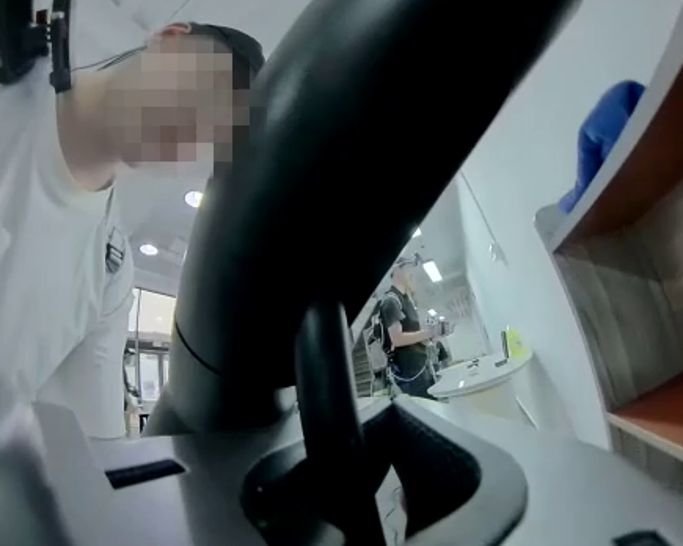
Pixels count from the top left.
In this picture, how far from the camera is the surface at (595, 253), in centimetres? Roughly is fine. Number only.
18
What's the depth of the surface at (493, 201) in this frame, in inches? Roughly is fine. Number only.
40
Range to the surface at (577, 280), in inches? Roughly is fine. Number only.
7
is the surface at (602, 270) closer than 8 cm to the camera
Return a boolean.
False
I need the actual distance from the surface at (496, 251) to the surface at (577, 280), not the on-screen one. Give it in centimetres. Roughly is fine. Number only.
116
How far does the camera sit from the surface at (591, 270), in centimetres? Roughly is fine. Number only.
18
